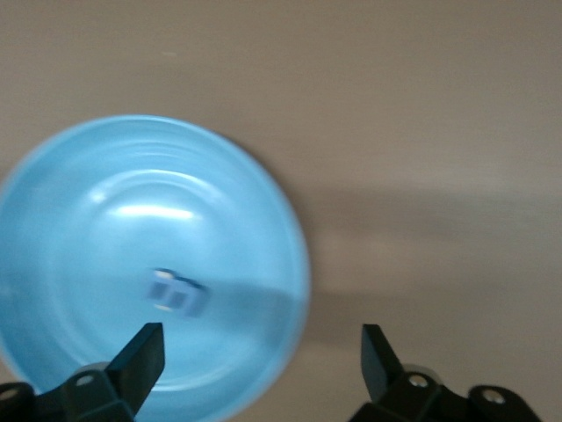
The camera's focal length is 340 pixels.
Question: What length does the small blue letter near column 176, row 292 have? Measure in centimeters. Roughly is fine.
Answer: 4 cm.

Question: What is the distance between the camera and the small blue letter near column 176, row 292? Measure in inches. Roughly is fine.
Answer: 9 in.

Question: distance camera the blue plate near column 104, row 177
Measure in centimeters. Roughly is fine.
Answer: 22 cm.

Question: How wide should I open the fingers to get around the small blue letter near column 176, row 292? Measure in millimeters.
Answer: 24 mm.

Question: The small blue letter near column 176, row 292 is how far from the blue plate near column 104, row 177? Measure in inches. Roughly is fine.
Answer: 3 in.

